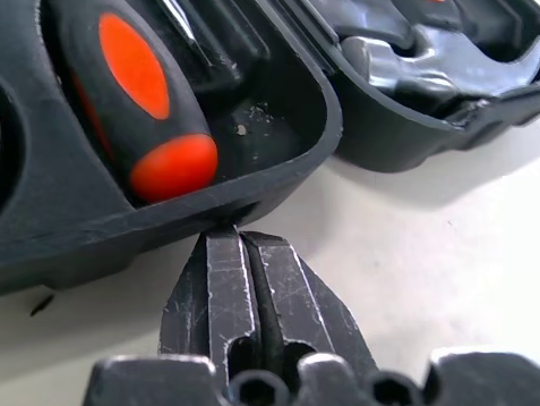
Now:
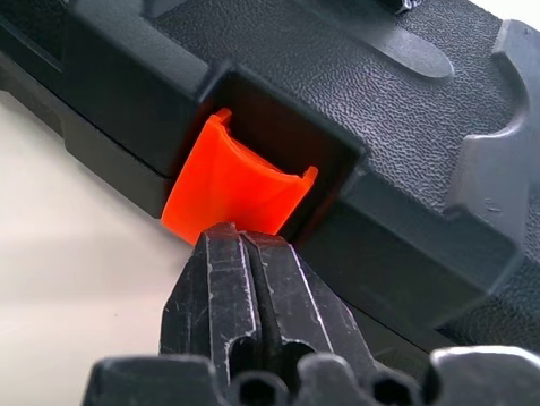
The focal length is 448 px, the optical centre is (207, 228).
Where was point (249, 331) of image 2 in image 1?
on the gripper
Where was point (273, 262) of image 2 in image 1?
on the gripper
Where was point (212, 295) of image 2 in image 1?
on the gripper
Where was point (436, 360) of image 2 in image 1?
on the gripper
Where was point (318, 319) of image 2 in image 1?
on the gripper
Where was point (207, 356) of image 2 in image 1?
on the gripper
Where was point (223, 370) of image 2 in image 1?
on the gripper
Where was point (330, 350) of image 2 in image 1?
on the gripper
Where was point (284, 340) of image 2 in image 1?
on the gripper
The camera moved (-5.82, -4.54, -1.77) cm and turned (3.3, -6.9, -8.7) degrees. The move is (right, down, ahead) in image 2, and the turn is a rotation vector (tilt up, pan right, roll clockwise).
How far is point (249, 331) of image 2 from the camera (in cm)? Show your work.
In image 1: it moves with the camera, so can't triangulate
Depth by eye ≈ 6.2 cm
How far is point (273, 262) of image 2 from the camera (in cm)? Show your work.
In image 1: it moves with the camera, so can't triangulate
Depth by eye ≈ 7.9 cm
